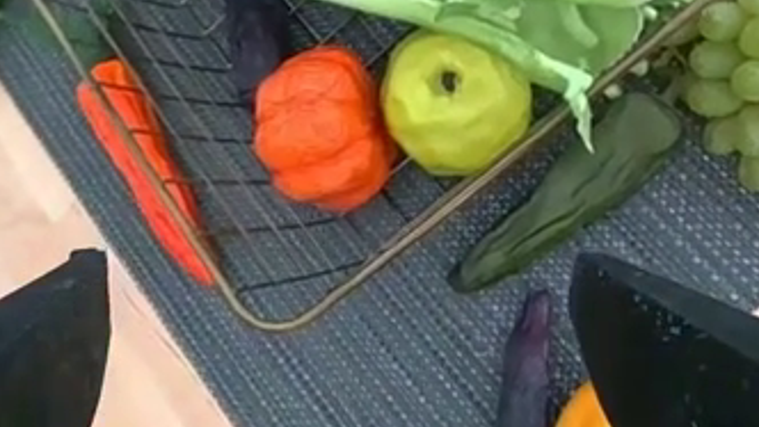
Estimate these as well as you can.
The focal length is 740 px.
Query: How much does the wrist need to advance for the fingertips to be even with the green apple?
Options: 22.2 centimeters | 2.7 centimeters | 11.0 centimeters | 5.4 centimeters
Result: 22.2 centimeters
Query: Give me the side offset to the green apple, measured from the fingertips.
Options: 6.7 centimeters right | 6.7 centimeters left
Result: 6.7 centimeters right
